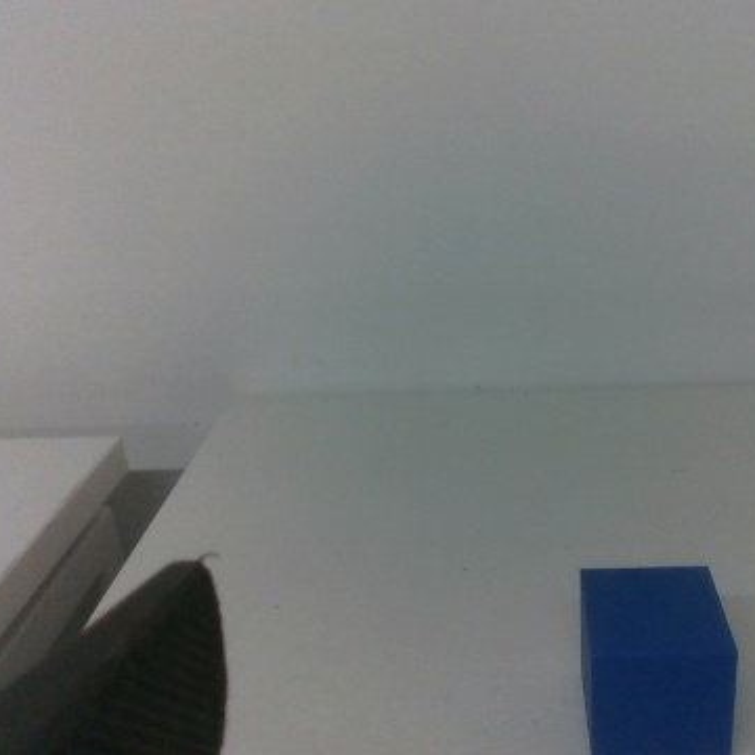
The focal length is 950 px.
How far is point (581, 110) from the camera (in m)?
0.570
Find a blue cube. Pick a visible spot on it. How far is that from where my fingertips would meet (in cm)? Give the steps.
Where the fingertips would meet: at (511, 625), depth ≈ 11.9 cm
Blue cube: at (659, 649), depth ≈ 31.8 cm
Ahead = object depth - fingertip depth = 31.8 - 11.9 = 19.9 cm
Right of the fingertips ≈ 5.6 cm
Down from the fingertips ≈ 5.9 cm
Total distance = √(ahead² + right² + down²) = √(19.9² + 5.6² + 5.9²) = 21.5 cm
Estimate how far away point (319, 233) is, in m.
0.609
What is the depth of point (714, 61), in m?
0.556
